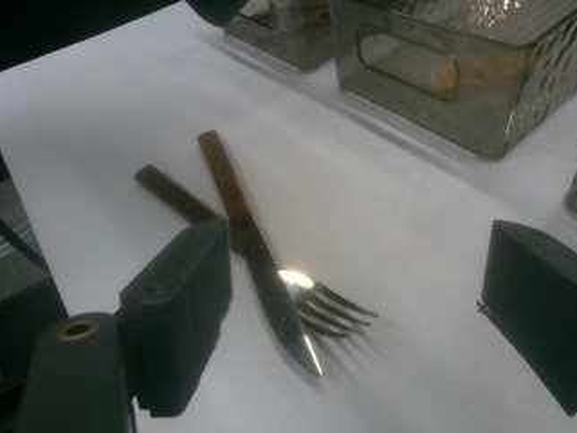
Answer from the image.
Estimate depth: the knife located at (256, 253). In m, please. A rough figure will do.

About 0.22m.

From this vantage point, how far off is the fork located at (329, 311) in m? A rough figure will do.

About 0.20m.

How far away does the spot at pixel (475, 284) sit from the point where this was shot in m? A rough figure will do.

About 0.19m.

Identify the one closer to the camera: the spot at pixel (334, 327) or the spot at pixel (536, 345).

The spot at pixel (536, 345).

